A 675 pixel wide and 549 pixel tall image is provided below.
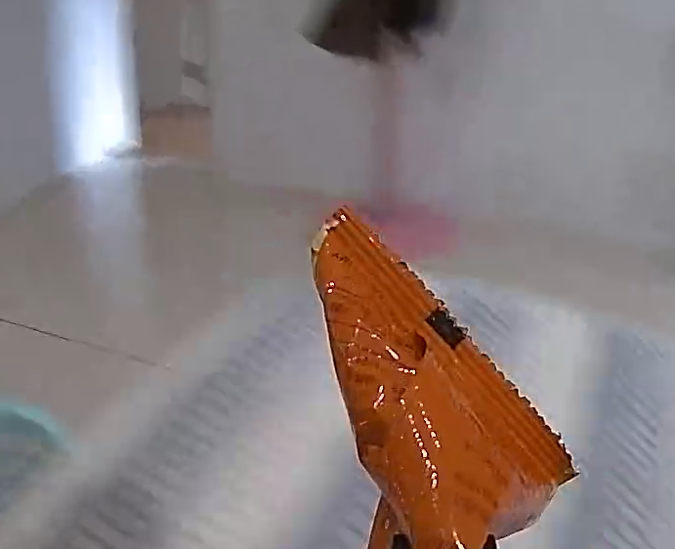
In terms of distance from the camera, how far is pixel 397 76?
1.435 metres

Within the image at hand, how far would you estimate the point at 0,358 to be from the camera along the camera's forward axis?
3.904 feet

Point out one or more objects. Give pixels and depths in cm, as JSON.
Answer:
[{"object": "orange snack wrapper", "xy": [438, 434], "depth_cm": 10.6}]

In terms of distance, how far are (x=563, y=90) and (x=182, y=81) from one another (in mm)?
2560

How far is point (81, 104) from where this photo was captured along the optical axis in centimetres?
235.8

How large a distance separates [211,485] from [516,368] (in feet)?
0.727

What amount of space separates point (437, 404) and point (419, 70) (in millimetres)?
1647

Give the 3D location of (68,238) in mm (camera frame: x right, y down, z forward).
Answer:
(-840, -148, 1761)

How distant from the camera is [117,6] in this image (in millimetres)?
2426

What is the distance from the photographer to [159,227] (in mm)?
1770

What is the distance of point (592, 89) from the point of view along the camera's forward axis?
56.55 inches

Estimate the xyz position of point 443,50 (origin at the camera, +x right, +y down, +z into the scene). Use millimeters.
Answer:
(265, -630, 1573)

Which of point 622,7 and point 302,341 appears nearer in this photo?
point 302,341

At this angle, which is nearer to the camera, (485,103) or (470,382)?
(470,382)

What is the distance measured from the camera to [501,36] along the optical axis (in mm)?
1491

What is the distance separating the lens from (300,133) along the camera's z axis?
1876mm

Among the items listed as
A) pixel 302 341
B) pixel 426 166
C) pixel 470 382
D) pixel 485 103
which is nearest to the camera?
pixel 470 382

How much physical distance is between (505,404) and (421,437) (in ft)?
0.063
